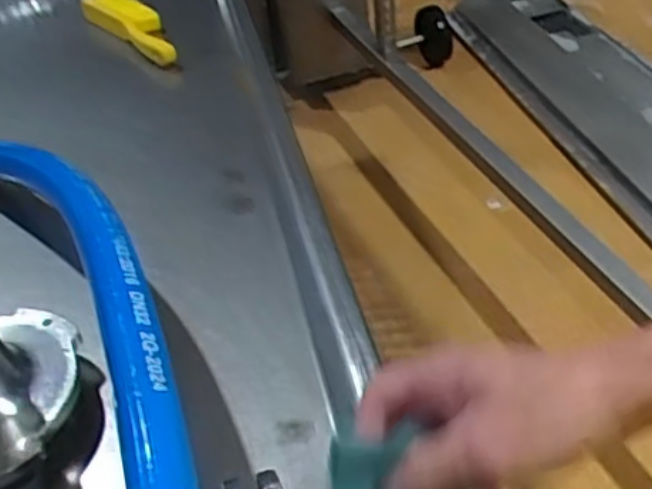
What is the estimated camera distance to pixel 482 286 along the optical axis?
2.080 meters

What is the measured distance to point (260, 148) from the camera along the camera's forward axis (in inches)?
39.58

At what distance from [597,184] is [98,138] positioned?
5.422 ft

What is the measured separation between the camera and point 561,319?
202.0 cm

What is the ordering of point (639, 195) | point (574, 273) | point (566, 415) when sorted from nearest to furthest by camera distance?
point (566, 415), point (574, 273), point (639, 195)

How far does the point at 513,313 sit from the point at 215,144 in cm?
124.6

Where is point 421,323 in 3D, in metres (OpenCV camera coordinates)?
(0.231, 0.191, 2.033)

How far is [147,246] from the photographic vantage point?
860 millimetres

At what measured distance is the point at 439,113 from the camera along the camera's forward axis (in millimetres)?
2066

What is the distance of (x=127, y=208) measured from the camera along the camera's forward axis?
92.5 centimetres

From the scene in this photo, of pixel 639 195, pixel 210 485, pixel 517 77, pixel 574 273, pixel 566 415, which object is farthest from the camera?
pixel 517 77

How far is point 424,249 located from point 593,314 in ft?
1.441

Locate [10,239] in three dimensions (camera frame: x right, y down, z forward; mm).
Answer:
(-347, -5, 932)

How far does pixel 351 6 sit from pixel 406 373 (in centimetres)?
224.7

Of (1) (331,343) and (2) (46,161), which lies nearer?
(1) (331,343)

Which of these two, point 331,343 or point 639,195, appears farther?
point 639,195

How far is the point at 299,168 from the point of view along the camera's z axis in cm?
97.4

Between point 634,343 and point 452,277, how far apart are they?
5.610ft

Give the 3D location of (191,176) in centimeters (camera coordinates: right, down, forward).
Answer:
(-15.3, -7.7, 95.9)

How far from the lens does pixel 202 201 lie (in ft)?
3.063

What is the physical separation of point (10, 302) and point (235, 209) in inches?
10.09

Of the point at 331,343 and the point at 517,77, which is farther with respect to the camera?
the point at 517,77

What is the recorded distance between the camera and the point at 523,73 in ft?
9.038
